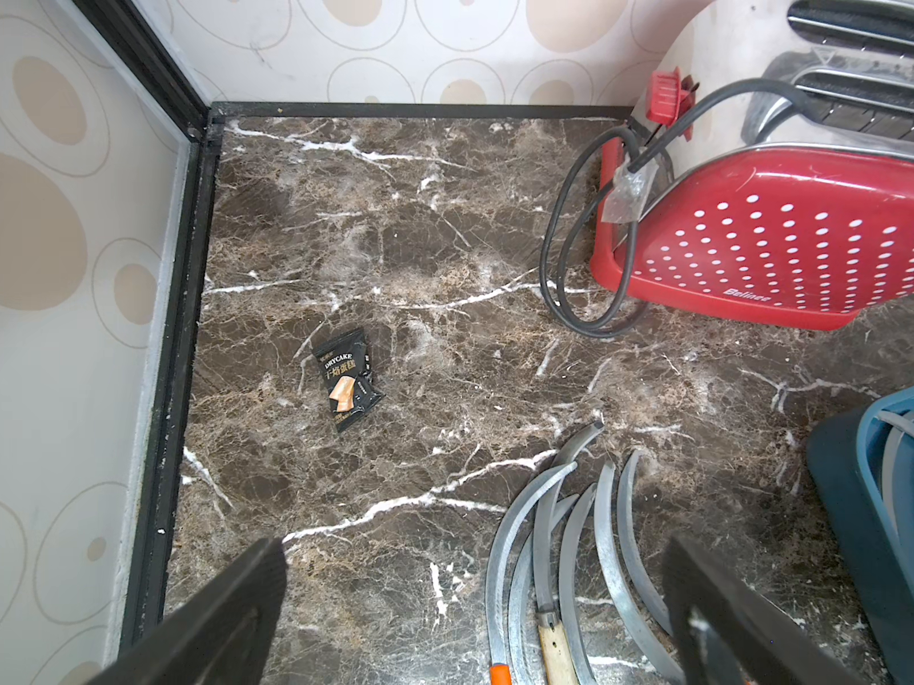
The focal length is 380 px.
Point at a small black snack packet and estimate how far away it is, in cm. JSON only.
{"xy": [344, 353], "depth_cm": 35.7}
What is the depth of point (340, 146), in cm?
43.6
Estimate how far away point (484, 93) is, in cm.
47.7
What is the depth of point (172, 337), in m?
0.415
